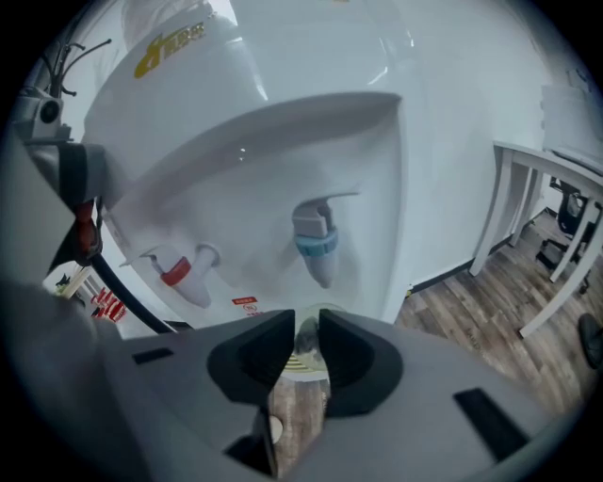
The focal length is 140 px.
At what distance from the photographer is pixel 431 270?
24.10 inches

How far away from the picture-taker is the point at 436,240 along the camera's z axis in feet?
1.640

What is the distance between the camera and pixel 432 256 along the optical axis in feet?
1.813

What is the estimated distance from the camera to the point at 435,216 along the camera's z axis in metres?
0.435
